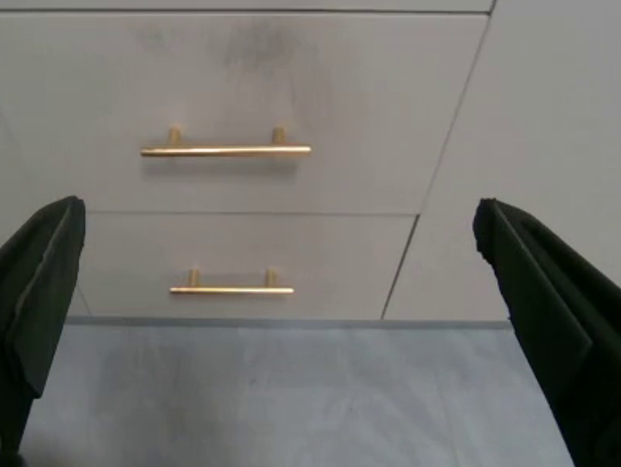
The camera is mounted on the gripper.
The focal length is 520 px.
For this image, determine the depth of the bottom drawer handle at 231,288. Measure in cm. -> 63.7 centimeters
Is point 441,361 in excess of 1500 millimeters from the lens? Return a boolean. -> false
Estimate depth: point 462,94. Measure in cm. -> 46.0 centimeters
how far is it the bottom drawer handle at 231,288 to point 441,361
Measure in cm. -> 36.2 centimeters
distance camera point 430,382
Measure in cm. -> 78.8 centimeters
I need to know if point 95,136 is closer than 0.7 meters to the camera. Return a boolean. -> true
